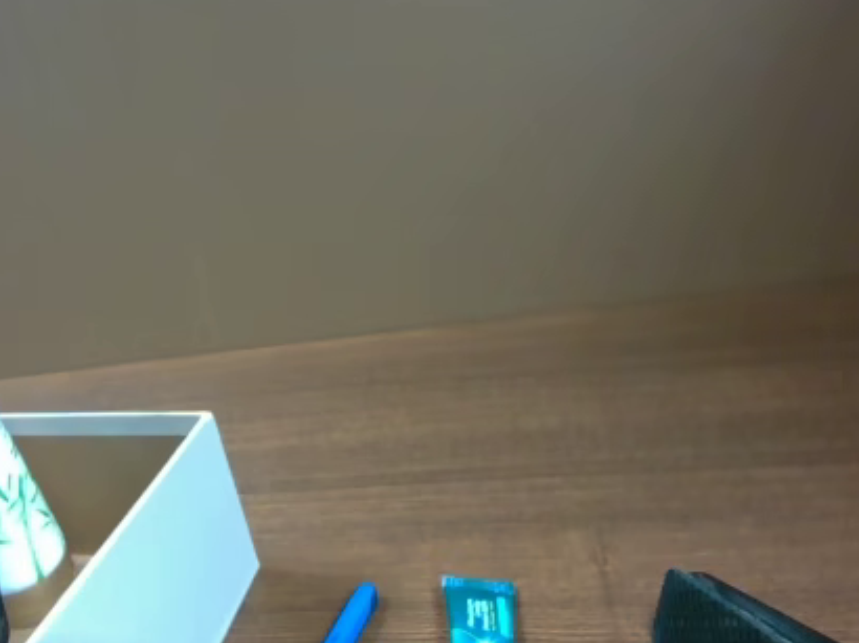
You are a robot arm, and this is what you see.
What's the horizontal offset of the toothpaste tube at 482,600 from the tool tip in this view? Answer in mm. Right: 62mm.
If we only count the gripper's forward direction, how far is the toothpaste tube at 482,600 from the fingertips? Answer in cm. 16.9cm.
